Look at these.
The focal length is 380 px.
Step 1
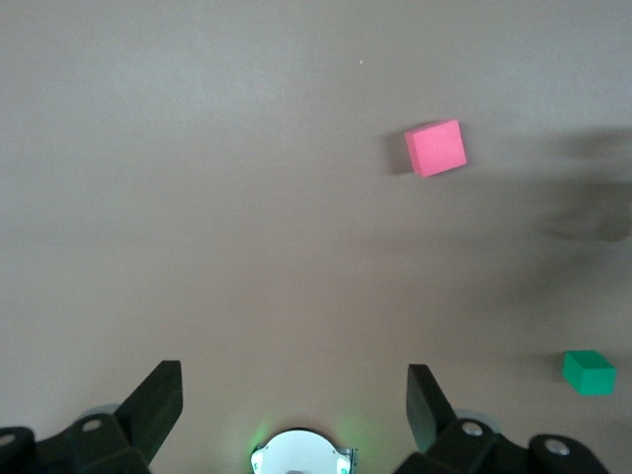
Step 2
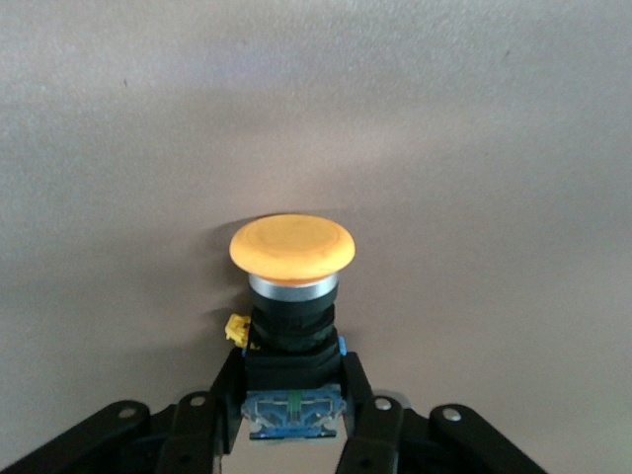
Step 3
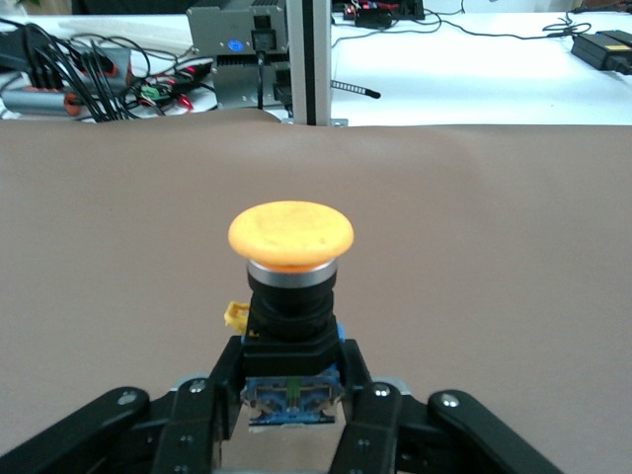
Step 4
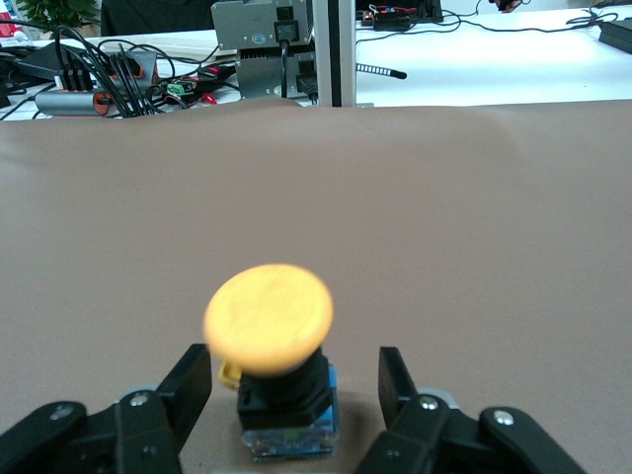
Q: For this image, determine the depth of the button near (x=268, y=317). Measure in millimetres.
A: 109
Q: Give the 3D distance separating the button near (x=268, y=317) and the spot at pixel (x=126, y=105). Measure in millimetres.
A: 512
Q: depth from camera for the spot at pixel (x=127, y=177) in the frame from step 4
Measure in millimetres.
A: 352
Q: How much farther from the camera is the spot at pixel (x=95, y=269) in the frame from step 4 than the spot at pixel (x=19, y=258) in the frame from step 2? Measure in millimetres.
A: 127
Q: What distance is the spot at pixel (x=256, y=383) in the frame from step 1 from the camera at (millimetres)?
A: 696
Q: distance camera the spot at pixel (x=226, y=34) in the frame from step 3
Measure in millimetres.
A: 504
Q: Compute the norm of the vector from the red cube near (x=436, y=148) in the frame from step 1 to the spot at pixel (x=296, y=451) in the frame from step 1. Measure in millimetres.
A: 569
